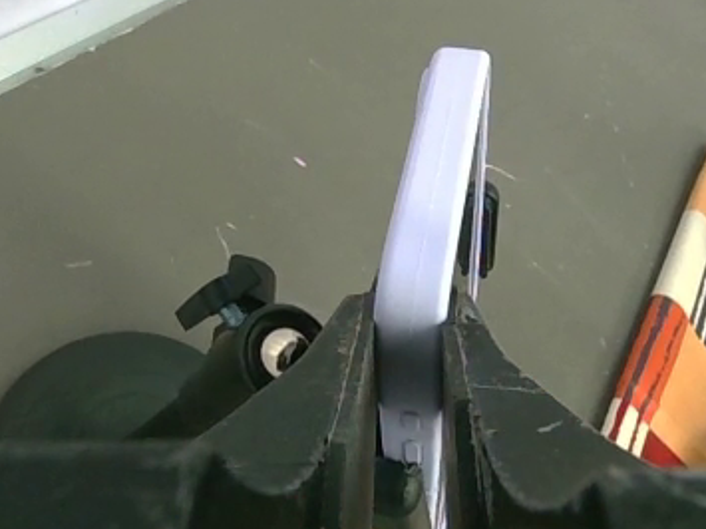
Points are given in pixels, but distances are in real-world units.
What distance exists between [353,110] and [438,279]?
14.51 inches

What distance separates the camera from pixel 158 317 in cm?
37.2

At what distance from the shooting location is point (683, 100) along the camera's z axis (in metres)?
0.641

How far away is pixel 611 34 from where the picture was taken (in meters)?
0.639

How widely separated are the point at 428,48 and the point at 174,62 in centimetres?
18.4

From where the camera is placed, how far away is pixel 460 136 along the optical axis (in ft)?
0.450

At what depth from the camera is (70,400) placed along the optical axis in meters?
0.336

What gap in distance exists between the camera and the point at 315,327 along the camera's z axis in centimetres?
20.2

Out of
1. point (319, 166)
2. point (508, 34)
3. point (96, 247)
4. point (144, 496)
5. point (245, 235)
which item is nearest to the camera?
point (144, 496)

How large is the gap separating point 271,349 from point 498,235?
314mm

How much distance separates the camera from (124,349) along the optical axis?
0.355 meters

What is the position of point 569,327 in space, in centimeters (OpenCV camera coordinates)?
(13.5, 3.9, 47.7)

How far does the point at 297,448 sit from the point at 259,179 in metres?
0.358

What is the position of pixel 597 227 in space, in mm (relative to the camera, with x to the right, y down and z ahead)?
(169, -26, 527)

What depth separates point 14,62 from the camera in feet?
1.303

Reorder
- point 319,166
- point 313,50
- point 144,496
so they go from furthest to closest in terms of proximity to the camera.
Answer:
point 313,50 > point 319,166 > point 144,496

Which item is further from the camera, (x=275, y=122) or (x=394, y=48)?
(x=394, y=48)

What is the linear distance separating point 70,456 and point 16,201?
14.27 inches

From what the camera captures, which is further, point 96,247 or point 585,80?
point 585,80

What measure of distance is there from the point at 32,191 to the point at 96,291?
0.057m

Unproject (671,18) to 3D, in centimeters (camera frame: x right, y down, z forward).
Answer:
(29.7, -22.9, 69.3)

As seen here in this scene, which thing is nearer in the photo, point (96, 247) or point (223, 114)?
point (96, 247)

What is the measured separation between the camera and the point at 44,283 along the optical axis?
1.173ft
